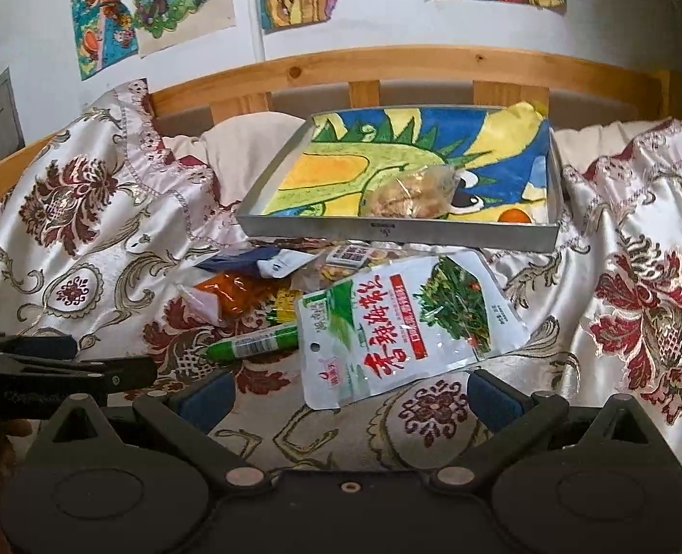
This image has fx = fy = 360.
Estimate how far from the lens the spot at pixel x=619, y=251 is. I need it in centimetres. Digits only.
20.5
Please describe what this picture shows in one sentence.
Several packaged items lie on a shiny, floral-patterned cover in front of a shallow box containing a colorful picture and a clear bag, with a wooden rail behind them and the dark gripper in the foreground.
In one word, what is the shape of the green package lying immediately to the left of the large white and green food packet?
Cylindrical
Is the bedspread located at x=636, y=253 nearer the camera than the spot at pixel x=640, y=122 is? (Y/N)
Y
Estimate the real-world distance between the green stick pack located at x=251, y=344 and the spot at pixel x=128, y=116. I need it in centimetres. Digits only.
49.9
